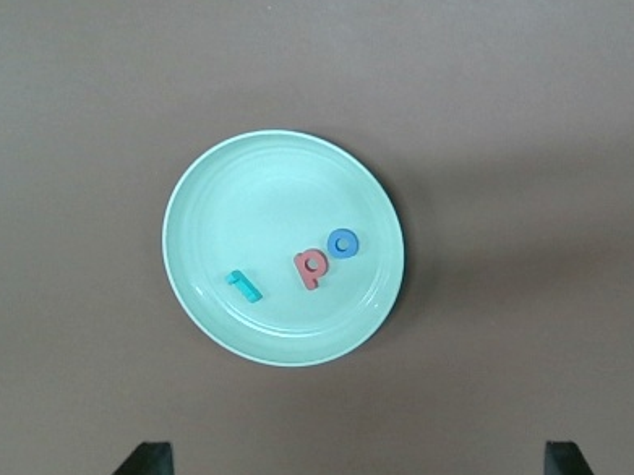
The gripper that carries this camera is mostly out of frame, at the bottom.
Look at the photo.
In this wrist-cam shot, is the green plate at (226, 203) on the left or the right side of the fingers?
left
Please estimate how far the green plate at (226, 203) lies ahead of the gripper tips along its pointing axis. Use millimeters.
362 mm
